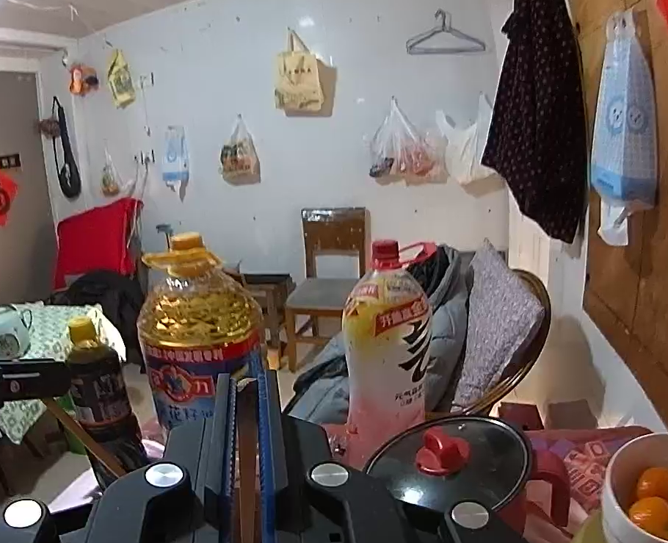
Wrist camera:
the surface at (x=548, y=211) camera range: 1.096 m
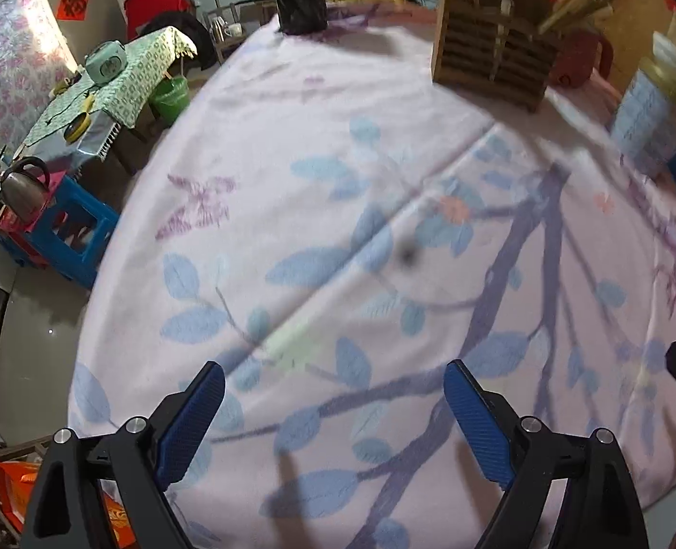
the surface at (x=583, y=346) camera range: 0.156 m
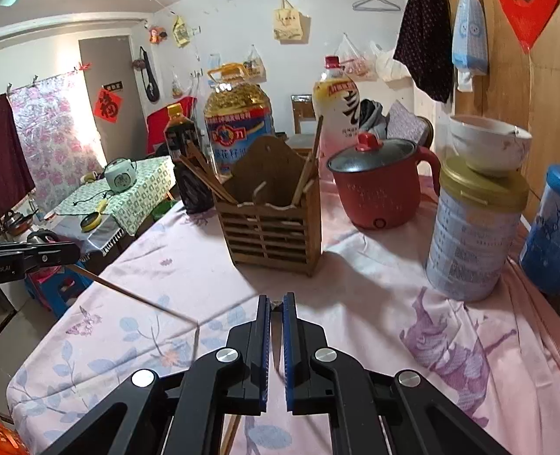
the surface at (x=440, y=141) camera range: 1.238 m
